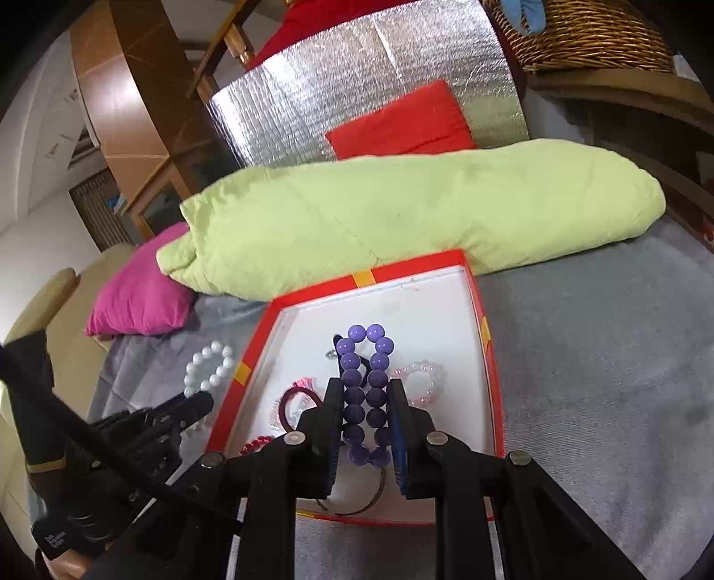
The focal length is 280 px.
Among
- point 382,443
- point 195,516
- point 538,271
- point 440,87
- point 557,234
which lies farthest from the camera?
point 440,87

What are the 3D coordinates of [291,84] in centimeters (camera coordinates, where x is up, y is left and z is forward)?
(73.2, 22.4, 62.4)

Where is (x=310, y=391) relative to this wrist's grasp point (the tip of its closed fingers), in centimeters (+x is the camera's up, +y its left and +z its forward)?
(-3.6, 5.0, 12.0)

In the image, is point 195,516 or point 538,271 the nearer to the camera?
point 195,516

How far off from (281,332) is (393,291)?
6.25 inches

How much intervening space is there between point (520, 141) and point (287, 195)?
2.386ft

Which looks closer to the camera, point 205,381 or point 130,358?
point 205,381

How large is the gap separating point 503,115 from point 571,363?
0.77 meters

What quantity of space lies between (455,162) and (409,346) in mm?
239

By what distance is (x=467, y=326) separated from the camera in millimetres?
239

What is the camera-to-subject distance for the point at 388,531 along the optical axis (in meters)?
0.14

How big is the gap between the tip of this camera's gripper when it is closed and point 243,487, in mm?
76

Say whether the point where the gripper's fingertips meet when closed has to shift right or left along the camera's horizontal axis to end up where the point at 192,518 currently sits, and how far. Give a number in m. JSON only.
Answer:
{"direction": "left", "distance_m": 0.042}

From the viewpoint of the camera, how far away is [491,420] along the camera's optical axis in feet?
0.55

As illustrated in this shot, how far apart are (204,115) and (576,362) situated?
1267 mm

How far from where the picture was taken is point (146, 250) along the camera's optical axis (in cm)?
56.3

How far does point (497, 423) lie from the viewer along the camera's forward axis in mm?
150

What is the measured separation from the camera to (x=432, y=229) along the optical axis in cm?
28.5

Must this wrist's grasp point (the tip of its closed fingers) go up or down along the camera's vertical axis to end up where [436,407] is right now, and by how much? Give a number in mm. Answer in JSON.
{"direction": "down", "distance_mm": 34}

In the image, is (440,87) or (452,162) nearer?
(452,162)

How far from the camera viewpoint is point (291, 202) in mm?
335

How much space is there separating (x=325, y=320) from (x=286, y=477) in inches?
10.91

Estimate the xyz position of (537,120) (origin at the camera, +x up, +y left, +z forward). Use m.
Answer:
(0.613, -0.556, 0.568)

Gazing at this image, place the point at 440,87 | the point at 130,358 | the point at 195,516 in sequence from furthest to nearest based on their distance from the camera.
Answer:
the point at 440,87 → the point at 130,358 → the point at 195,516

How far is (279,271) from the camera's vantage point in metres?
0.36

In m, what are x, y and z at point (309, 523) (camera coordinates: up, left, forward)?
(-0.159, 0.040, 0.162)

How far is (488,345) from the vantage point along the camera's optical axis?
18.8 cm
